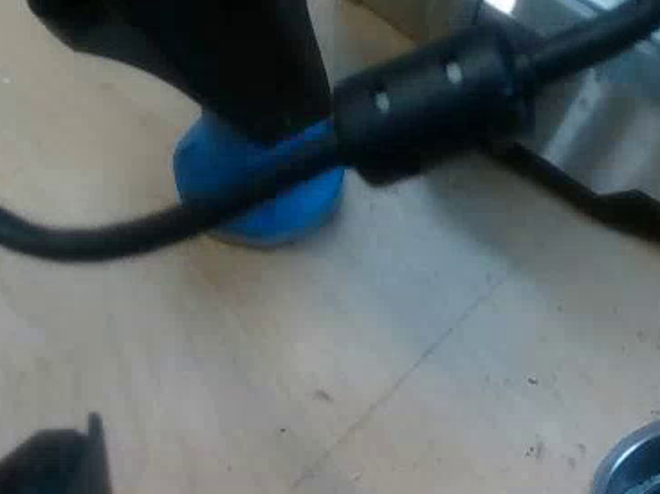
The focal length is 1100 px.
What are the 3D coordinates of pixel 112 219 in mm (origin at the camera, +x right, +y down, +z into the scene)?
(-65, -8, 336)

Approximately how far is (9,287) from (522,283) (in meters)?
0.15

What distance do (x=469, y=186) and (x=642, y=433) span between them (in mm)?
115

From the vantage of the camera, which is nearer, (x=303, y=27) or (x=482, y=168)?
(x=303, y=27)

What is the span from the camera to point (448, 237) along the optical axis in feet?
1.07

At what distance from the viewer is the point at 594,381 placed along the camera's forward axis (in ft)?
0.96

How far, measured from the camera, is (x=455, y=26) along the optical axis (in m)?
0.32

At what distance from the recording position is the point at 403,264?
32.0 centimetres

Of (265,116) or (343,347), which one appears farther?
(343,347)

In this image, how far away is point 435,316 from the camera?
1.012ft

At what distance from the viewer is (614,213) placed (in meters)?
0.33

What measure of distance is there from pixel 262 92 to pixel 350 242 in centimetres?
9.2

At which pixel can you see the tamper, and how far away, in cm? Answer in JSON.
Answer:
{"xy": [291, 213], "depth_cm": 31.8}

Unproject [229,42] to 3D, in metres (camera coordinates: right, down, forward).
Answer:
(-0.020, -0.041, 0.225)

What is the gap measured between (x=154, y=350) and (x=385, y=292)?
0.217 ft

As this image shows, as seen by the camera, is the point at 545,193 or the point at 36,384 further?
the point at 545,193

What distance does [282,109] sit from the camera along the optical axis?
0.25 meters

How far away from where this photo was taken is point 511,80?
192 millimetres
